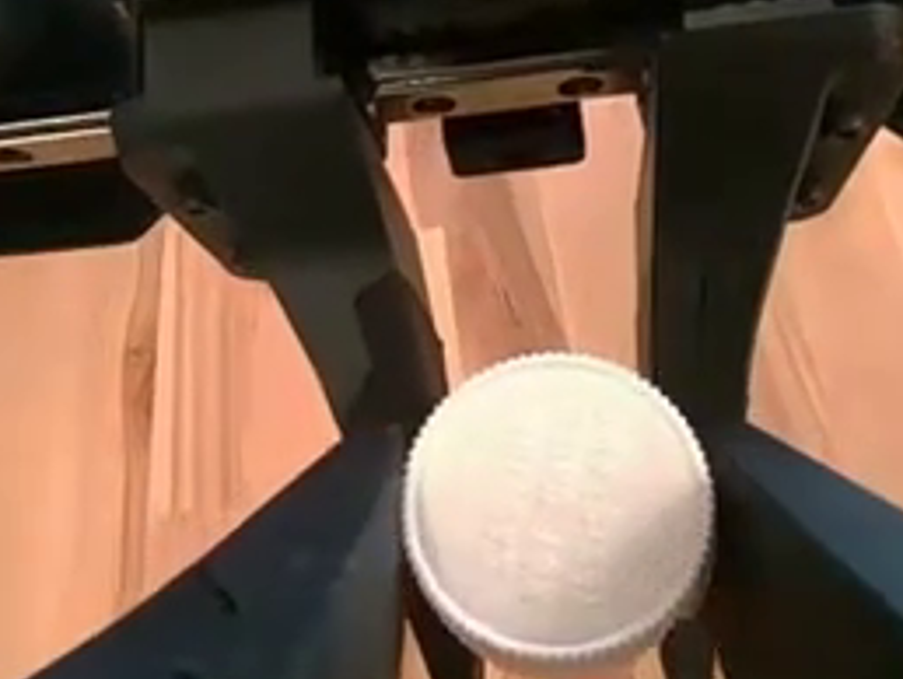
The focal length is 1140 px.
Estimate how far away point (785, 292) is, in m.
0.44
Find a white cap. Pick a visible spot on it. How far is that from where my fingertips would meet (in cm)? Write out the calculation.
Where the fingertips would meet: pixel (571, 465), depth ≈ 10.9 cm
White cap: pixel (558, 474), depth ≈ 9.8 cm
Forward = object depth - fingertip depth = 9.8 - 10.9 = -1.1 cm
Right of the fingertips ≈ -0.2 cm
Down from the fingertips ≈ -0.1 cm
Total distance = √(forward² + right² + down²) = √((-1.1)² + (-0.2)² + (-0.1)²) = 1.1 cm
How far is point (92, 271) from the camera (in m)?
0.53
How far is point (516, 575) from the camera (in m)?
0.10
